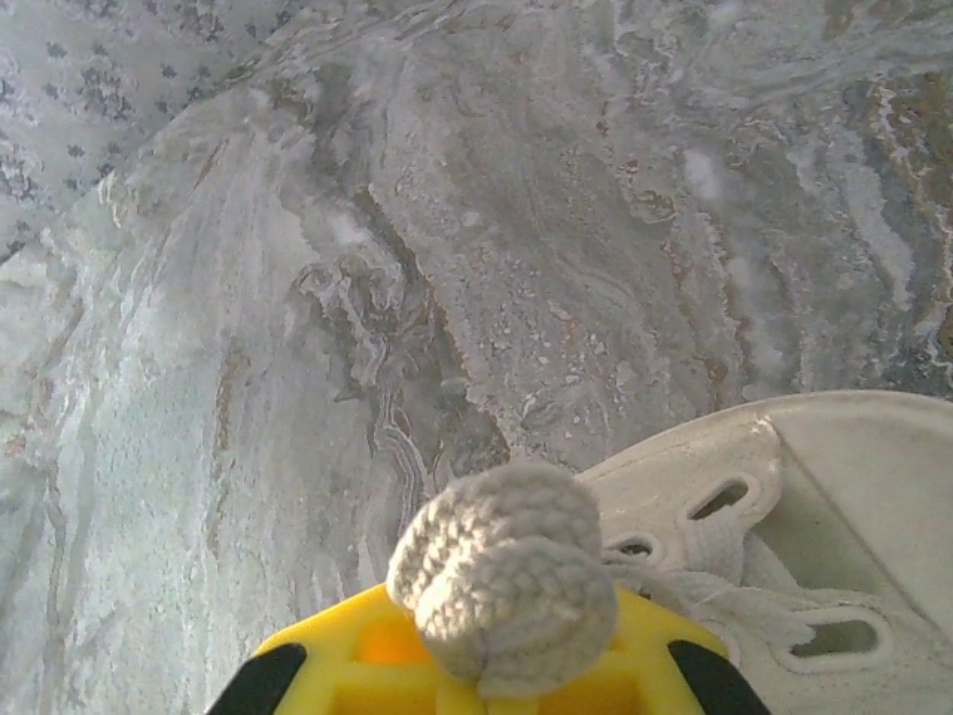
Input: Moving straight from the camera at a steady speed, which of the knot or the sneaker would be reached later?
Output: The sneaker
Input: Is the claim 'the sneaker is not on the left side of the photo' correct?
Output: Yes
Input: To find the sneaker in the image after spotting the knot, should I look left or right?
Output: Right
